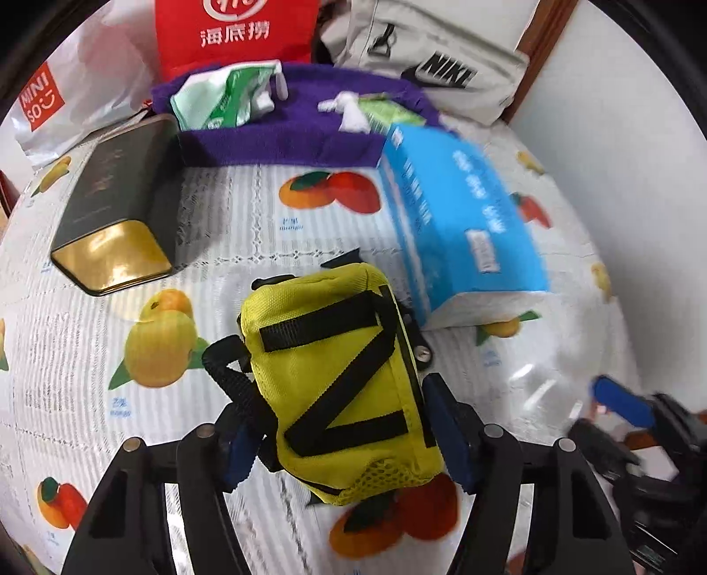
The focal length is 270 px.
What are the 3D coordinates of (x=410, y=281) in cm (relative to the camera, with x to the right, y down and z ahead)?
(4.2, -1.8, 18.1)

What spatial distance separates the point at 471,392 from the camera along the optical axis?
162mm

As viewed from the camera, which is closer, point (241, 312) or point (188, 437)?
point (188, 437)

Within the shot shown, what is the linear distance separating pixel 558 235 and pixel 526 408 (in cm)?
24.6

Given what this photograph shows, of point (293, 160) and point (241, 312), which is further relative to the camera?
point (293, 160)

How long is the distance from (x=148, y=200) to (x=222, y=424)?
0.12 m

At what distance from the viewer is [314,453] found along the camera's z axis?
0.10 meters

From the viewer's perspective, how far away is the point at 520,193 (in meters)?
0.28

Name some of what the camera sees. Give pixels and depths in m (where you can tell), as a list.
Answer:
- dark tin (119, 204)
- counter (265, 221): 0.185 m
- yellow pouch (340, 381): 0.105 m
- blue tissue pack (460, 221): 0.141 m

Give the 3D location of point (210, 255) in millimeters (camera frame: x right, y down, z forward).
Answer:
(-94, -35, 165)

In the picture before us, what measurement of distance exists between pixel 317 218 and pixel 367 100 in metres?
0.18

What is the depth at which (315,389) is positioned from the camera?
106mm

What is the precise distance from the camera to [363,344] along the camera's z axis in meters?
0.11

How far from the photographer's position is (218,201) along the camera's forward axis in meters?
0.18

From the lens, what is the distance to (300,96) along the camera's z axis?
26.5 centimetres

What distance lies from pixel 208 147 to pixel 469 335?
257 mm

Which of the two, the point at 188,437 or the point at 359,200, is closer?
the point at 188,437

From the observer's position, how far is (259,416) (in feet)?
0.29
